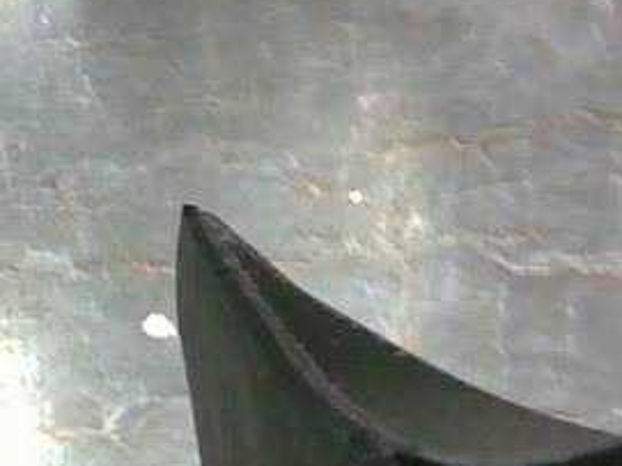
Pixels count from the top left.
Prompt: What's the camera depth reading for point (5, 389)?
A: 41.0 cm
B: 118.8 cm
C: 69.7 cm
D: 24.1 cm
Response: D

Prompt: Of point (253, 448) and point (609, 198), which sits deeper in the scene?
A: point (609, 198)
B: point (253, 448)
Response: A

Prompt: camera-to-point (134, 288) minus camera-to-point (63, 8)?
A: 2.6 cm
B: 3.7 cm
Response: B

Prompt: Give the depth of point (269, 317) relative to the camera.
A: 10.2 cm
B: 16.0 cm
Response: A

